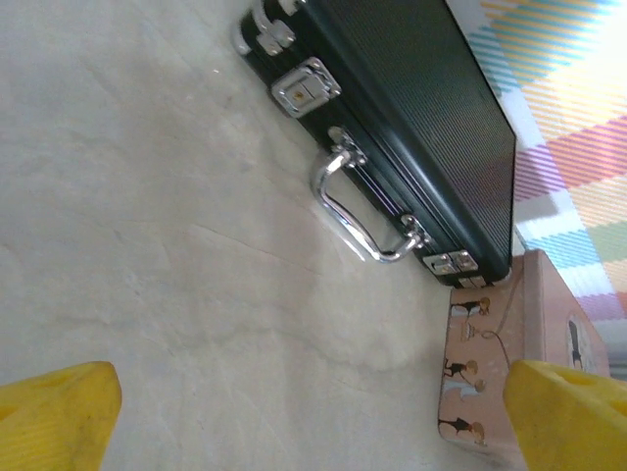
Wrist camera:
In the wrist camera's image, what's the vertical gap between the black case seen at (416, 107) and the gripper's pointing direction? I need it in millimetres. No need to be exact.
36 mm up
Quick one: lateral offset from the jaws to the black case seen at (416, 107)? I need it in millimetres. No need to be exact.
75 mm right
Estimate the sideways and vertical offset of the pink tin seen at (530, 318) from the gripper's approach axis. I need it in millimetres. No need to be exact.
190 mm right, 133 mm down
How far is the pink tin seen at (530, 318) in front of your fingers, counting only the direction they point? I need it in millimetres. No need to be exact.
194 mm
